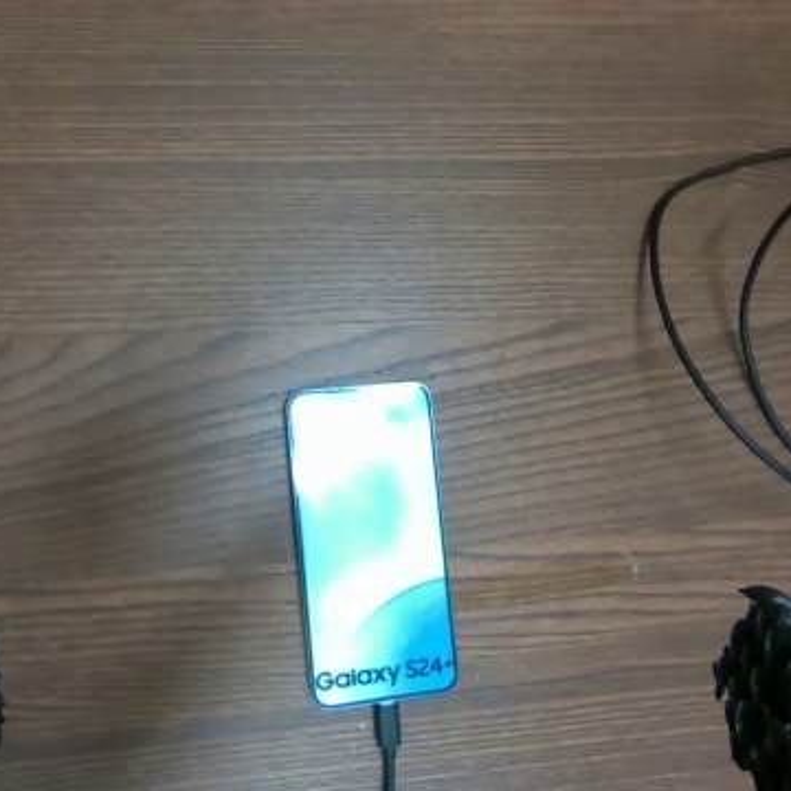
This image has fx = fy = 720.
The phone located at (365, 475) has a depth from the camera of 36.5 cm.
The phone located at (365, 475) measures 7.5 cm across.
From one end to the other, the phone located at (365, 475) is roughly 15.8 cm.
